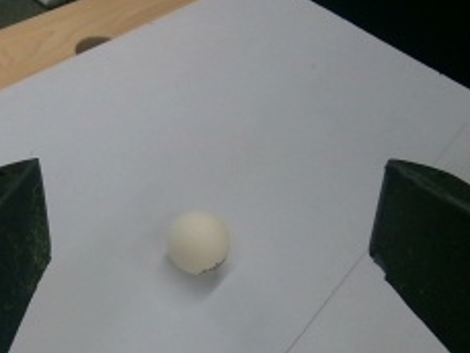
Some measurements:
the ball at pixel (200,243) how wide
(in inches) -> 1.5
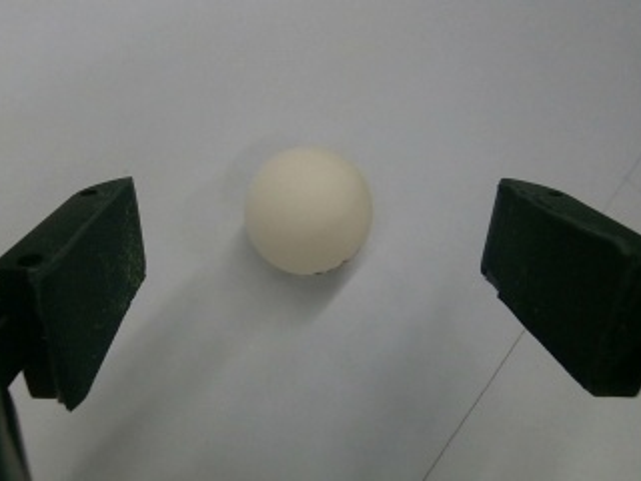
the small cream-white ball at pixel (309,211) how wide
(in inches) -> 1.5
